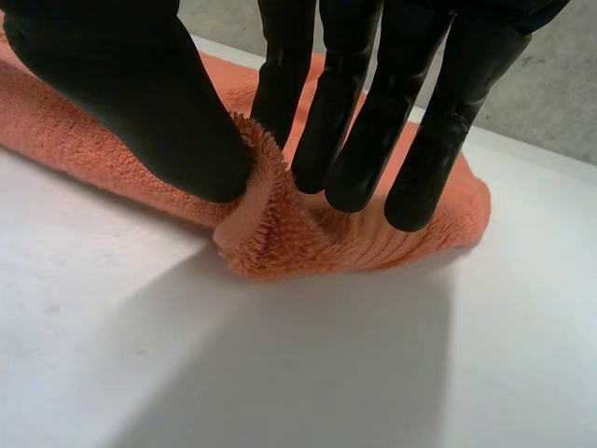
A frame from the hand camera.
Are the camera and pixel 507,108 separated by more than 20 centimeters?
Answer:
Yes
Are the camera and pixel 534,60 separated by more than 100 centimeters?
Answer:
No
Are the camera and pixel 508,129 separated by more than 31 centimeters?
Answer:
Yes
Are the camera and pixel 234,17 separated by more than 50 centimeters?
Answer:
Yes
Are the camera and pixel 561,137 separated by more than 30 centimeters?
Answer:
Yes
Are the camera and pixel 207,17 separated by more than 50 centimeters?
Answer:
Yes
